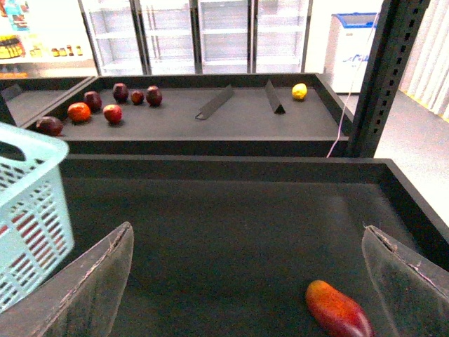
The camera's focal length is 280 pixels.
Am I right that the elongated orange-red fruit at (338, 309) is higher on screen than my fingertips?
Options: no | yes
no
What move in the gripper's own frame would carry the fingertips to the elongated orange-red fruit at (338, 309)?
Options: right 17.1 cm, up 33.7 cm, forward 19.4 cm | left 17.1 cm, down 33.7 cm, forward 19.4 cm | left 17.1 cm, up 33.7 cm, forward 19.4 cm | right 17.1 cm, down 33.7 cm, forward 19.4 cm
right 17.1 cm, down 33.7 cm, forward 19.4 cm
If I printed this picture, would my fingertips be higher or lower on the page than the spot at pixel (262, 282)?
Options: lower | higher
higher
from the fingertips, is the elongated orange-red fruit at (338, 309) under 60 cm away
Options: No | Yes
Yes
